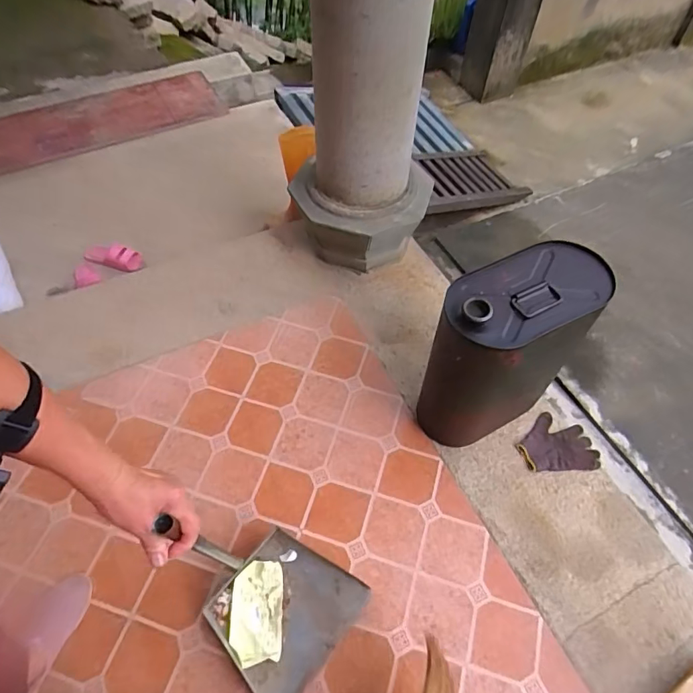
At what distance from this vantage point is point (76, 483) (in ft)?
1.510

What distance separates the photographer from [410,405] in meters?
1.354

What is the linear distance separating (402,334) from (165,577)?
2.944ft

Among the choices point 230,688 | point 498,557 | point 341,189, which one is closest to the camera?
point 230,688

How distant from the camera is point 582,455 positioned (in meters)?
1.287

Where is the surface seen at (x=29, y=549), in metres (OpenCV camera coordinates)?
(-0.738, 0.472, 1.121)

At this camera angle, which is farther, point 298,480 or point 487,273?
point 298,480

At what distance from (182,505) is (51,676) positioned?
2.632ft

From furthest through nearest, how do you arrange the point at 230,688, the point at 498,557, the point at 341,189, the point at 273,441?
the point at 341,189
the point at 273,441
the point at 498,557
the point at 230,688

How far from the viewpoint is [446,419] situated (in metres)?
1.266

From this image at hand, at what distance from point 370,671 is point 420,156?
225.6 cm

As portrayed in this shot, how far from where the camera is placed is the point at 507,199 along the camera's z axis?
253.6 cm

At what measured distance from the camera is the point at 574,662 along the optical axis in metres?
1.036

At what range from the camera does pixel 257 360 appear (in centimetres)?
140.1

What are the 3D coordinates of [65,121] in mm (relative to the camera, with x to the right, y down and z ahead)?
(-1293, -1034, 2217)

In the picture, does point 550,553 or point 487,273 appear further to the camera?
point 550,553

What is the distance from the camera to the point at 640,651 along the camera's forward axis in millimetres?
1049

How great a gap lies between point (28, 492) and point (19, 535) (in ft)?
0.358

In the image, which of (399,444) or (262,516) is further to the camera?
(399,444)

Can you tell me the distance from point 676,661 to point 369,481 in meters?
0.754

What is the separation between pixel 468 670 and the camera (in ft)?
3.283

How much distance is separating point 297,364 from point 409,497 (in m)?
0.482

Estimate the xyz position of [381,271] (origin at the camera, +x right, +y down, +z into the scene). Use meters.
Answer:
(0.117, -0.249, 1.606)
